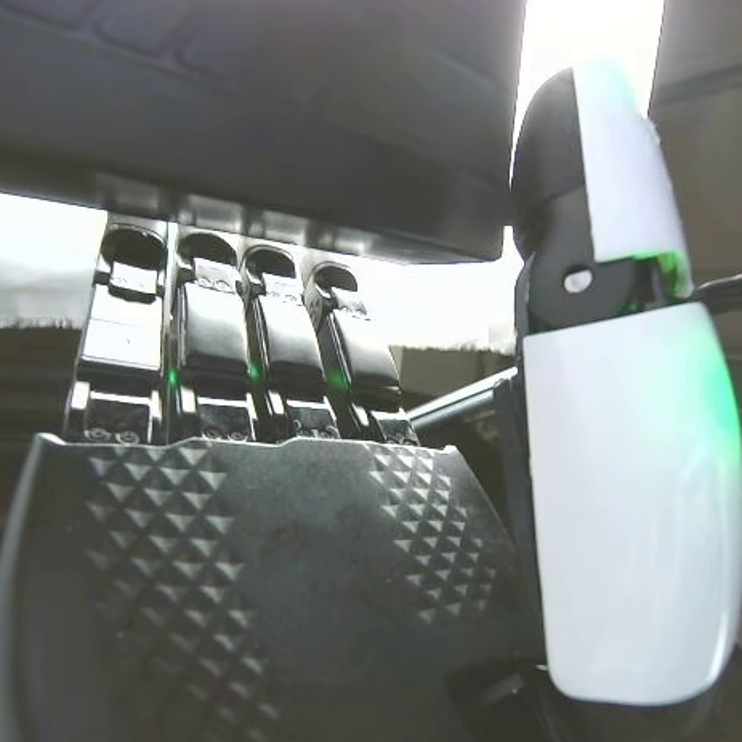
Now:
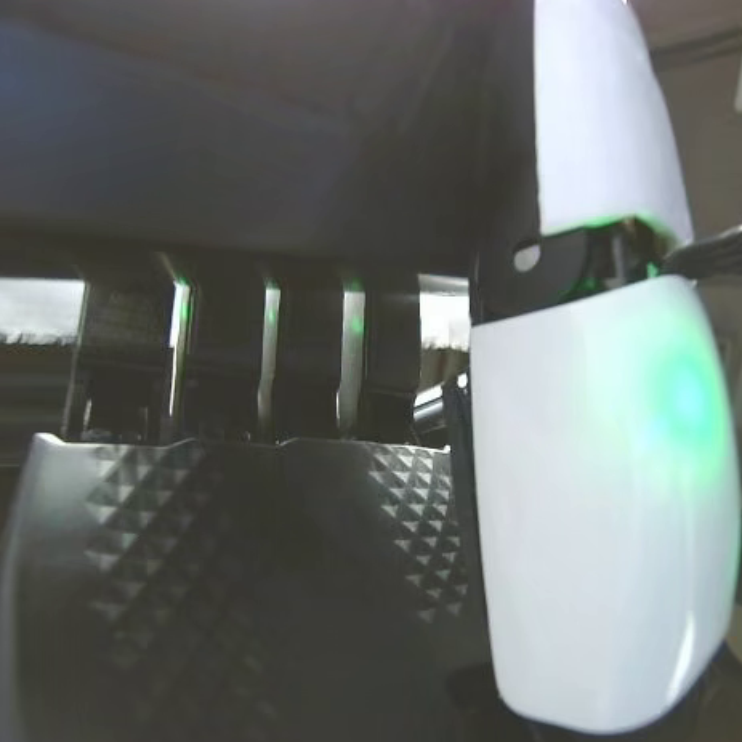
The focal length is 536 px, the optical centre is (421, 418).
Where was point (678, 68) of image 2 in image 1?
[721, 93]
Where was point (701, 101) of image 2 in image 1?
out of view
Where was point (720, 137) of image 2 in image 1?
out of view
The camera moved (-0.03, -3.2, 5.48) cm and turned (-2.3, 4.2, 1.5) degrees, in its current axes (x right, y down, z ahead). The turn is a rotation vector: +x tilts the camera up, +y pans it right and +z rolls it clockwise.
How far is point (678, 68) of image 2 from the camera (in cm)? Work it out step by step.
Match in image 1: (721, 93)
Lens distortion: too large to triangulate
Depth: about 180.4 cm
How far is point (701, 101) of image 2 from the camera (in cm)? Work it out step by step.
Match in image 1: out of view, so can't triangulate
Depth: about 180.7 cm
